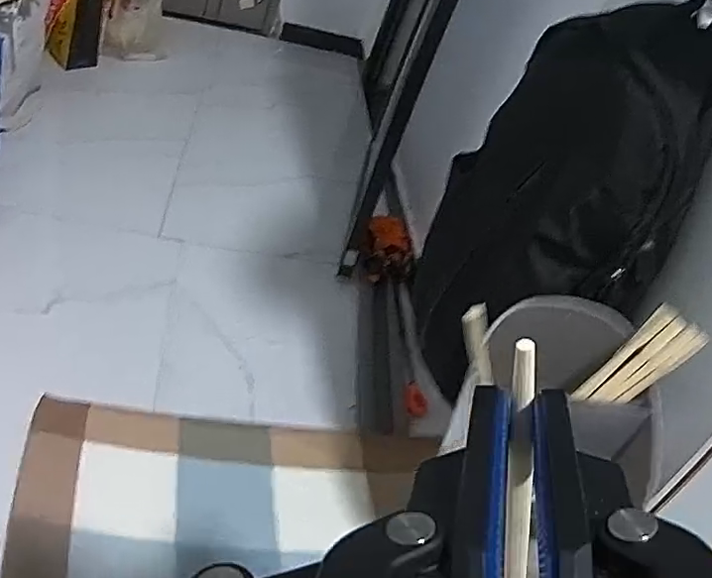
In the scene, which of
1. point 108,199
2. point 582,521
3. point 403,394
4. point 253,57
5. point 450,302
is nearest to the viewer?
point 582,521

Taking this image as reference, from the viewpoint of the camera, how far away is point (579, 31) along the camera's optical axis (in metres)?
0.501

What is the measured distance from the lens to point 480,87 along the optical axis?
1.056m

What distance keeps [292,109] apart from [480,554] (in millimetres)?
1801

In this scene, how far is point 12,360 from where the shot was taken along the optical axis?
2.699 ft

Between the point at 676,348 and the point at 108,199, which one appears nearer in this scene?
the point at 676,348

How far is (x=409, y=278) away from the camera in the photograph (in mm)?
1191

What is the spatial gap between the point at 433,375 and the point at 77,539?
44.8 centimetres

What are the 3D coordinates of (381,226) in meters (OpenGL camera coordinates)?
(0.050, 0.125, -1.227)

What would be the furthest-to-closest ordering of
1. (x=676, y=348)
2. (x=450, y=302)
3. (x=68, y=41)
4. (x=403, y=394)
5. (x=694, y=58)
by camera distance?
(x=68, y=41) → (x=403, y=394) → (x=450, y=302) → (x=694, y=58) → (x=676, y=348)

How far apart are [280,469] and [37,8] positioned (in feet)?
4.166

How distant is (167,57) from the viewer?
179.7cm

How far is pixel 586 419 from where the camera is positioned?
29.0 cm

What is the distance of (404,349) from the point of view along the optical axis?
1.057m

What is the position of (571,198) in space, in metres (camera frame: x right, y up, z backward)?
(0.176, 0.075, -0.476)

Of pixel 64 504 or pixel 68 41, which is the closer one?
pixel 64 504

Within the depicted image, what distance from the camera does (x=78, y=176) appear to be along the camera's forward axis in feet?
3.951

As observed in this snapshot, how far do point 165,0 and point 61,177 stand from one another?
124.1 cm

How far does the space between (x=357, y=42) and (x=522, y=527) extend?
2364 millimetres

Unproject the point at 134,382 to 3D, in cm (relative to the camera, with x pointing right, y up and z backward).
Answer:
(-34.2, -14.0, -87.8)

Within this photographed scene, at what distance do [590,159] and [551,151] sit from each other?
0.053 m

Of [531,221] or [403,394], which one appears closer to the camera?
[531,221]

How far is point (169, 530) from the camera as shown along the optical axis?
0.320m
